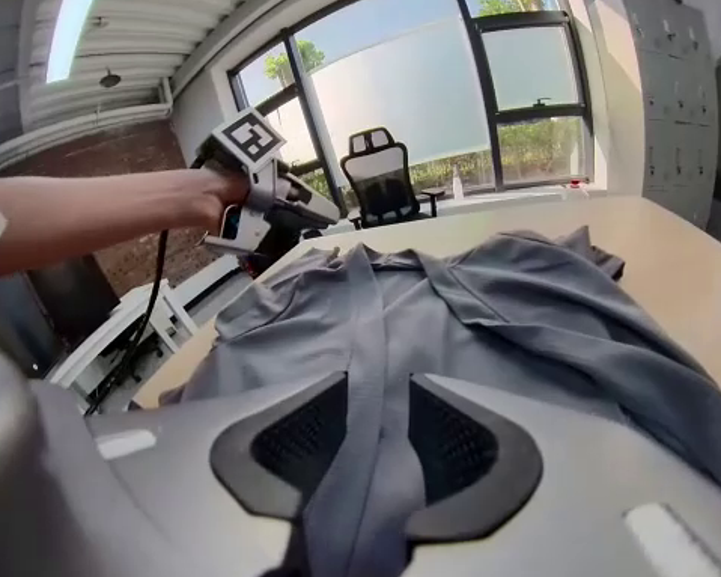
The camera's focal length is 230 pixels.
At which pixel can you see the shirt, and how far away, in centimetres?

(366, 335), 25.5 cm

